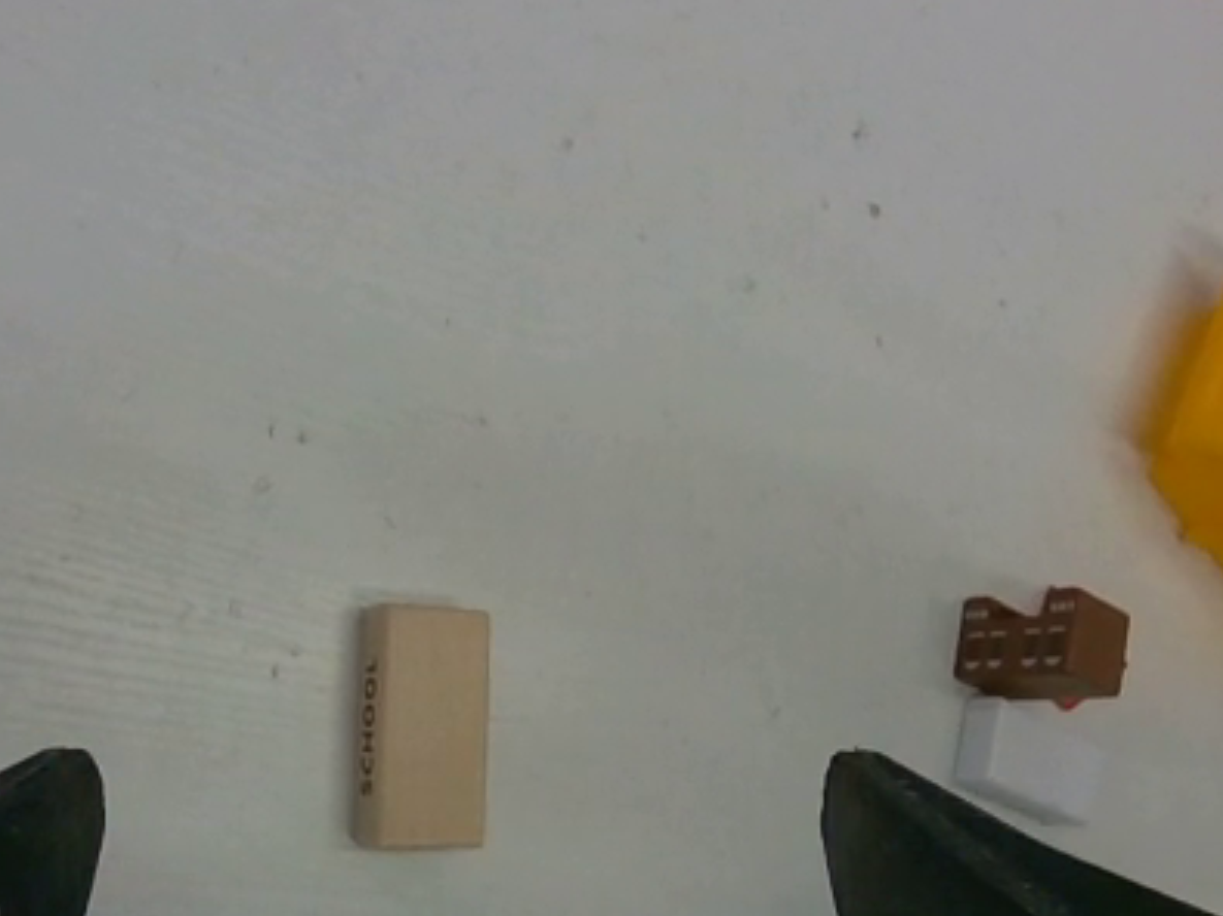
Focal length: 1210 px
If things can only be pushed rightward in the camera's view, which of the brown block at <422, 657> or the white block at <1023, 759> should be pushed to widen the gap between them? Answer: the white block
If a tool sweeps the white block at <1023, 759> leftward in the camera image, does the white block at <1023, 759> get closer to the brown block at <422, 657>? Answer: yes
